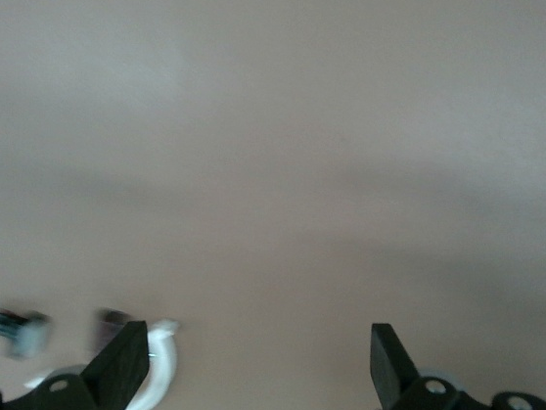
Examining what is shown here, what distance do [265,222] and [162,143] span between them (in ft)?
0.49

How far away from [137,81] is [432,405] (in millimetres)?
424

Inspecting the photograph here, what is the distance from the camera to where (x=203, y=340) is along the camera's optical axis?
1.602 feet

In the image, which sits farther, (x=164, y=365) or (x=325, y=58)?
(x=164, y=365)

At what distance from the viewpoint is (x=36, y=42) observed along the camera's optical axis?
41.9 centimetres

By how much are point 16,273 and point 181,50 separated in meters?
0.34

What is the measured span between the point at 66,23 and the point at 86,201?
0.20 metres

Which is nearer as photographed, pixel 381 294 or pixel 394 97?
pixel 394 97

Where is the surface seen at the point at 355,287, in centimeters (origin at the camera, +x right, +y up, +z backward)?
(10.2, -10.1, -46.5)

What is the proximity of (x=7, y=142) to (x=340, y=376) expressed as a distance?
498 mm

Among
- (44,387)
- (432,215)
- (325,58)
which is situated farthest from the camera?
(432,215)

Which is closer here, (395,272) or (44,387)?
(44,387)

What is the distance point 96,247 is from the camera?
468 millimetres

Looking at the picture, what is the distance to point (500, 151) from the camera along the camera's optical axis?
42.2 centimetres

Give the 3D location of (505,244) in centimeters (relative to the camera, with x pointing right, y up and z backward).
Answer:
(27.9, -4.7, -44.5)

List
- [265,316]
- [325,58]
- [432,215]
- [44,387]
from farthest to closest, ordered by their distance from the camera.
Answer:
[265,316]
[432,215]
[325,58]
[44,387]

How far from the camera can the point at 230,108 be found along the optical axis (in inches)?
16.75

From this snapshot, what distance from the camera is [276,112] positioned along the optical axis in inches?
16.70

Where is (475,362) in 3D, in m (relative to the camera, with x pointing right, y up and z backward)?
(0.262, -0.204, -0.483)

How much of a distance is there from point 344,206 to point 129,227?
259mm

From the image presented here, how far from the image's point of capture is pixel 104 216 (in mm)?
459

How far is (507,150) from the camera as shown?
421 millimetres

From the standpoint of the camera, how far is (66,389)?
104 mm
